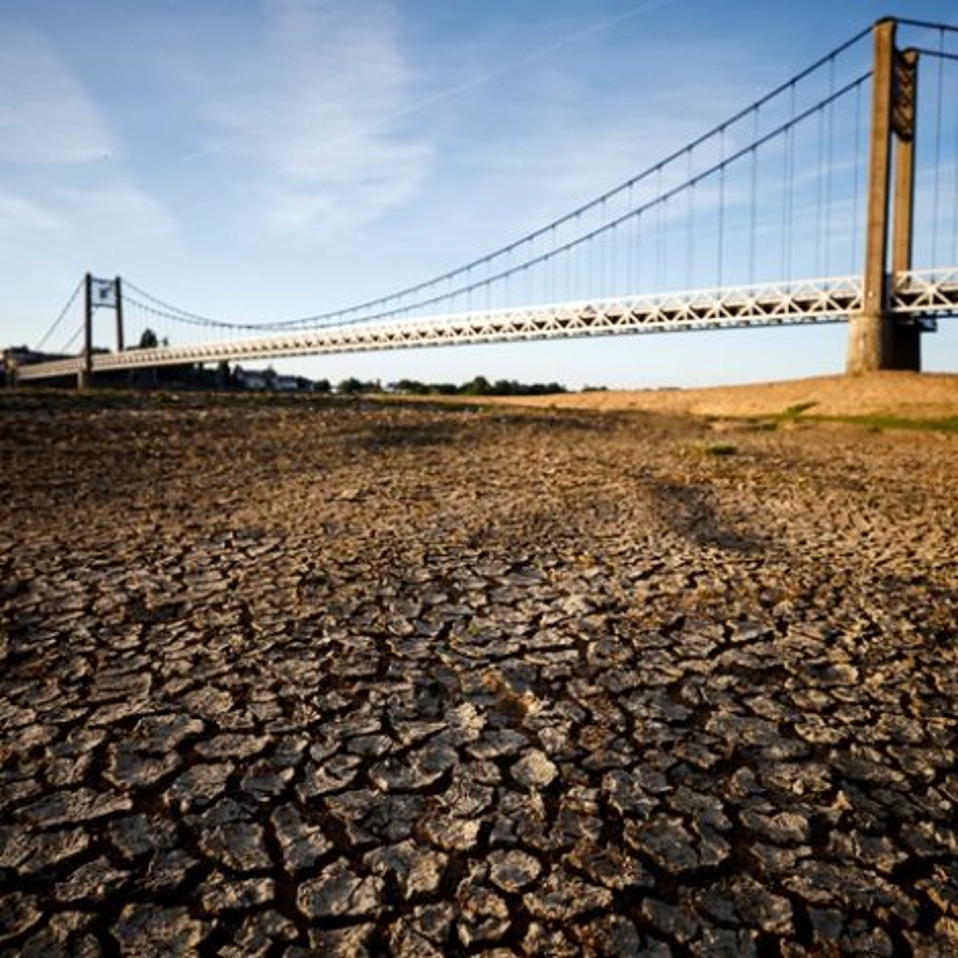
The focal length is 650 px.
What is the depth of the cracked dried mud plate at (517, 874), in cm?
193.3
